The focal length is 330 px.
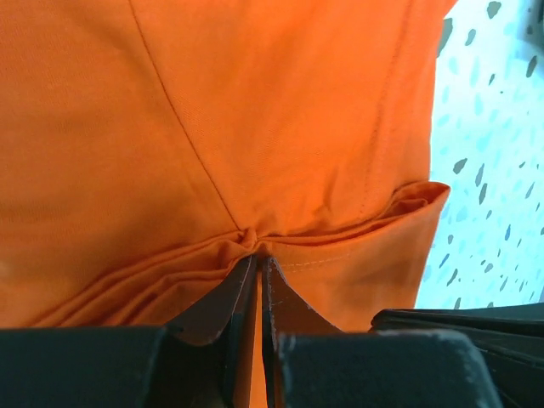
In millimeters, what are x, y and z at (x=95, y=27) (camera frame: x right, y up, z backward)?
(-50, 49, -90)

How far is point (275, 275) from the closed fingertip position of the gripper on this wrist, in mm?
34

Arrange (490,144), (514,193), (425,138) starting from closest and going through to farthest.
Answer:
(425,138) < (490,144) < (514,193)

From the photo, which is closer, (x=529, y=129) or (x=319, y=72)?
(x=319, y=72)

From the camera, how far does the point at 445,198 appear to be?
0.208m

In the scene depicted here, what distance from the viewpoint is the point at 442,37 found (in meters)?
0.196

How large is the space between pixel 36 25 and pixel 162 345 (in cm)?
9.3

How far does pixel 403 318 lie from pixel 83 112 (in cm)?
15.7

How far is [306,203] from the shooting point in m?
0.159

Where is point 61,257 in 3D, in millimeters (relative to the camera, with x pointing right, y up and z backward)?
(-64, -15, -98)

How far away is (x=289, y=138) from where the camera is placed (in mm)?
145

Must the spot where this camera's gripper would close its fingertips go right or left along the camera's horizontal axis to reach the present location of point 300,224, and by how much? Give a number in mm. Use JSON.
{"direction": "right", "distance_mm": 19}

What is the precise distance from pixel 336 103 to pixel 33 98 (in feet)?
0.389

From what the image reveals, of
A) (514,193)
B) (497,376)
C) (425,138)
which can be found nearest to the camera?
(497,376)

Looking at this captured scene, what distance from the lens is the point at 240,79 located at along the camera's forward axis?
12.4cm

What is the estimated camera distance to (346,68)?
0.157 m

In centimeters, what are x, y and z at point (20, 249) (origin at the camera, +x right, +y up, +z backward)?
(-7.1, -1.2, -9.1)

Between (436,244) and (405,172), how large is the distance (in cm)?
10.4

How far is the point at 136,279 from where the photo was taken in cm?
11.2

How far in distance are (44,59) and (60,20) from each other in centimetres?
1.1

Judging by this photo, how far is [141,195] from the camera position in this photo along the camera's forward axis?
0.108 metres

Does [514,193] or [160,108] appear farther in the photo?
[514,193]

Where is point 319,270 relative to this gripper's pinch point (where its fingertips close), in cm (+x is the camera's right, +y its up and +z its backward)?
(3.0, -0.9, -2.4)

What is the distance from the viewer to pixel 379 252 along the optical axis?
191mm

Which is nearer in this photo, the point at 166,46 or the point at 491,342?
the point at 166,46

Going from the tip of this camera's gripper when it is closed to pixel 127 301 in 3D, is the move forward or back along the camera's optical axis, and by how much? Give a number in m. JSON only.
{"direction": "back", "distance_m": 0.034}

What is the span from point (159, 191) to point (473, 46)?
0.227 m
